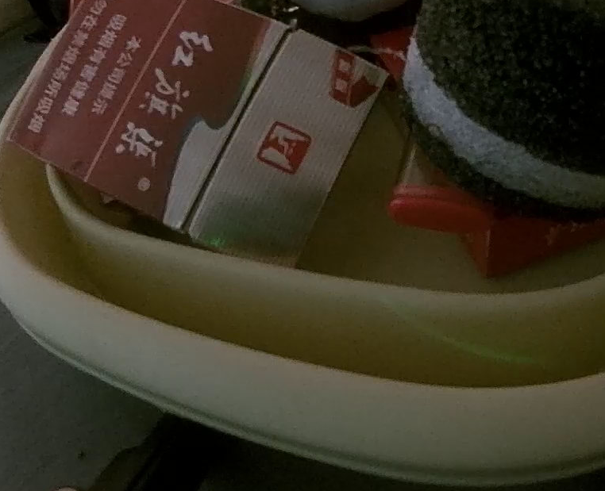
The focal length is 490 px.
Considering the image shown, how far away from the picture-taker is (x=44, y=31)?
24.9 cm

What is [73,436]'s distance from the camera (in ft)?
0.36

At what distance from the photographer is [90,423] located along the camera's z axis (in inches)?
4.40

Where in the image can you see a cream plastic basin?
(350, 410)

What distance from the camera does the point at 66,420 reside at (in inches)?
4.47

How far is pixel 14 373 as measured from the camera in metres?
0.12

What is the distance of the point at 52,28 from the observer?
24.8cm

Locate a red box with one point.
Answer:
[510,229]
